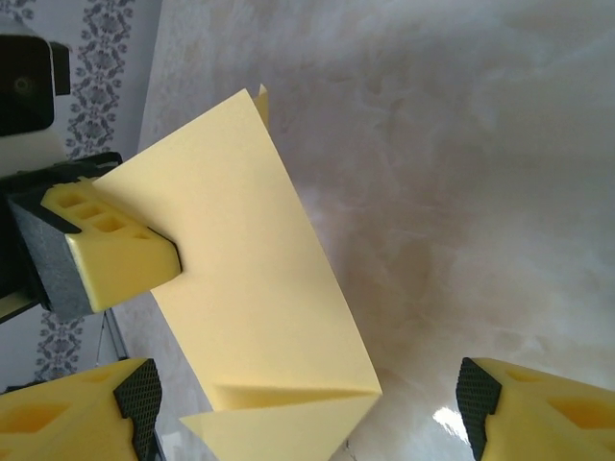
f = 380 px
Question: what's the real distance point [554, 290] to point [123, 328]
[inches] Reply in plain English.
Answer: The Euclidean distance from point [554, 290] to point [123, 328] measures 24.8 in.

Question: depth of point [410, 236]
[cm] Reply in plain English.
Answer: In camera coordinates, point [410, 236] has a depth of 17.1 cm.

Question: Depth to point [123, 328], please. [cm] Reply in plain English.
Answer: The distance from the camera to point [123, 328] is 60.7 cm.

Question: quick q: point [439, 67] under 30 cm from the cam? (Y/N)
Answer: Y.

